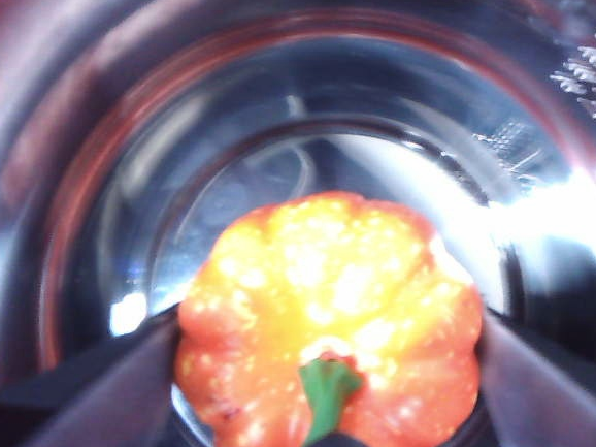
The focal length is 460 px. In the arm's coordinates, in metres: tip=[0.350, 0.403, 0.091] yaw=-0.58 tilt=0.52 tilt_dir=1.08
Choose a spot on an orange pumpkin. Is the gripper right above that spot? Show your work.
Orange pumpkin: pixel (333, 277)
Going straight down, the gripper lands at: (329, 313)
Error right in the picture ≈ 0.002 m
Error up in the picture ≈ 0.010 m
Picture right, in the arm's axes = (cos(yaw), sin(yaw)) = (cos(-0.58), sin(-0.58)) = (0.836, -0.548)
Picture up, in the arm's axes = (-sin(yaw), cos(yaw)) = (0.548, 0.836)
Move = error right × picture right + error up × picture up = 0.002 × (0.836, -0.548) + 0.010 × (0.548, 0.836) = (0.007, 0.007) m
New position = tip + move = (0.350, 0.403) + (0.007, 0.007) = (0.357, 0.410) m
Distance to move = √(0.007² + 0.007²) = 0.010 m
Lined up (within 0.02 m)? 0.010 < 0.02, so yes
